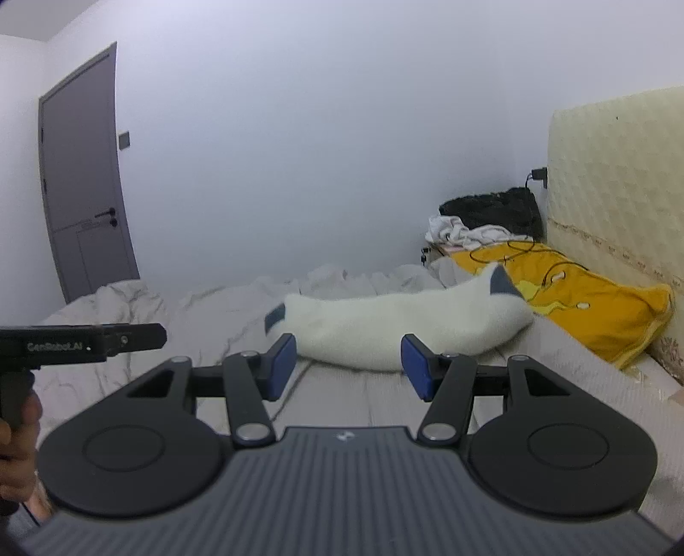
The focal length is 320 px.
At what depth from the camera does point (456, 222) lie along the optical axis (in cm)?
118.9

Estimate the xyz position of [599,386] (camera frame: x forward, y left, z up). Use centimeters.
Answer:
(27.8, -30.0, -13.3)

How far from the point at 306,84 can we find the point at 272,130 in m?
0.254

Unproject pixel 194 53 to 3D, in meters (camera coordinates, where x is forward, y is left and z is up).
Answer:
(1.206, 0.769, 1.116)

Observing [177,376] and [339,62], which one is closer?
[177,376]

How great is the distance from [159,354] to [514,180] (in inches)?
57.87

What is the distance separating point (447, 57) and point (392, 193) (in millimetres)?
685

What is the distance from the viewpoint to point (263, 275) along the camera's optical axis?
1497mm

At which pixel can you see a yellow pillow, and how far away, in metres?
[598,300], 0.484 metres

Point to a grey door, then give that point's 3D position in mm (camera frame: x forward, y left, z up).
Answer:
(85, 184), at (1490, 1674, 579)

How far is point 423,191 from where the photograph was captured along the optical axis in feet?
4.298

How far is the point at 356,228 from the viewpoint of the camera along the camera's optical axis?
1.388m

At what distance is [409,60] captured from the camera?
1.145 metres

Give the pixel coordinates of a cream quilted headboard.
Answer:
[620, 192]

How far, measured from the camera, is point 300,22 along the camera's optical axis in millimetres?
1129

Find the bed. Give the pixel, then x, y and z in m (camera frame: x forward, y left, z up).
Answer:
(376, 397), at (0.498, -0.048, -0.200)

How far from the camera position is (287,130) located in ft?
4.239

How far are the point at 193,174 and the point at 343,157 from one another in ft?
2.419

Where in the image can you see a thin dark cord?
[534,246]

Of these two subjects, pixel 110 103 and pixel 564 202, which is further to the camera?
pixel 110 103

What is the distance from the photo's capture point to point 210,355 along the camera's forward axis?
66.5 cm

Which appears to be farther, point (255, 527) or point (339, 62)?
point (339, 62)
